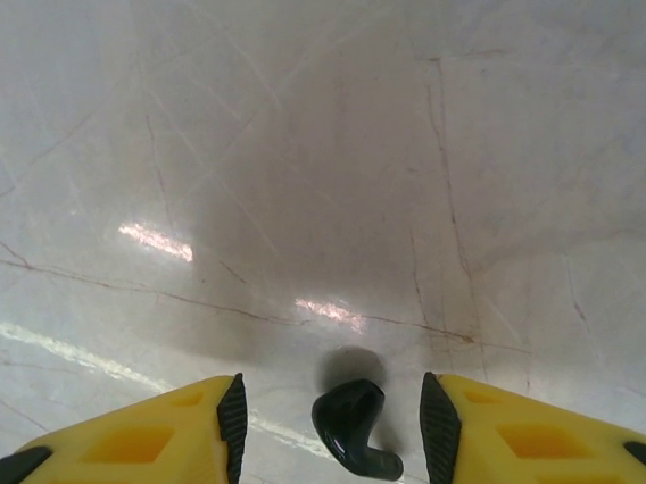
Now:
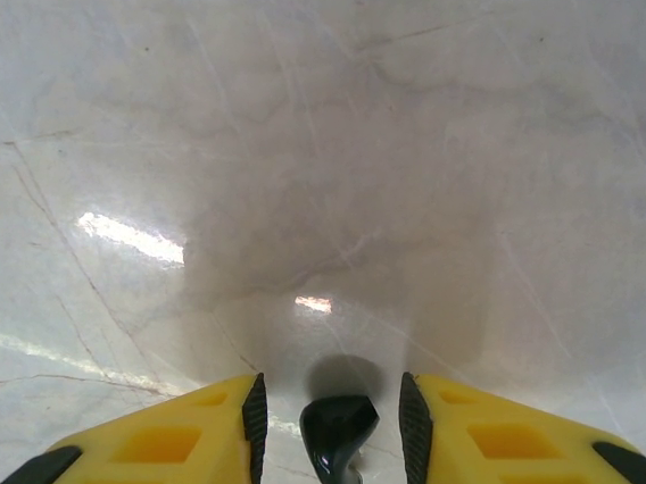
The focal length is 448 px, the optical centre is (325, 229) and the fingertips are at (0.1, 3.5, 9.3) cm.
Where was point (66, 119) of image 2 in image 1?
[504, 37]
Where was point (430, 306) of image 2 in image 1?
out of view
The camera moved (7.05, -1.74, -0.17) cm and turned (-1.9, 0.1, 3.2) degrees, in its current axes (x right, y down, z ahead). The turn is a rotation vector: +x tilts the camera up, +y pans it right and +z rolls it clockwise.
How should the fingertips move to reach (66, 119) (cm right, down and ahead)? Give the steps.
In image 1: (504, 37)
Lens distortion: small
With the camera's turn undone = (504, 37) rotated by (1.9, -0.1, -3.2) degrees = (494, 9)
Parallax in x = 494 - 66 = 428 px
Pixels from centre = 494 - 325 = 169 px
Depth = (focal length * move right - pixels from centre * move ahead) / parallax = (448 * 7.05 - 169 * (-0.17)) / 428 = (3158.4 - (-28.73)) / 428 = 3187.13 / 428 = 7.4 cm
Right of the camera = (x - centre x) * depth / focal length = (66 - 325) * 7.4 / 448 = -4.3 cm
Down from the camera = (y - centre y) * depth / focal length = (119 - 229) * 7.4 / 448 = -1.8 cm
From the fingertips = (right, down, depth) - fingertips = (-4.3, -1.8, 7.4) - (0.1, 3.5, 9.3) = (-4.4, -5.3, -1.9) cm
Between the fingers? no
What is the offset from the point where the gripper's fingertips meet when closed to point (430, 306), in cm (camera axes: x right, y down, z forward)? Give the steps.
In image 1: out of view, so can't triangulate
Estimated depth ≈ 8.7 cm
Right of the camera = (x - centre x) * depth / focal length = (430 - 325) * 8.7 / 448 = 2.0 cm
Down from the camera = (y - centre y) * depth / focal length = (306 - 229) * 8.7 / 448 = 1.5 cm
From the fingertips = (right, down, depth) - fingertips = (2.0, 1.5, 8.7) - (0.1, 3.5, 9.3) = (1.9, -2.0, -0.6) cm
Between the fingers? no
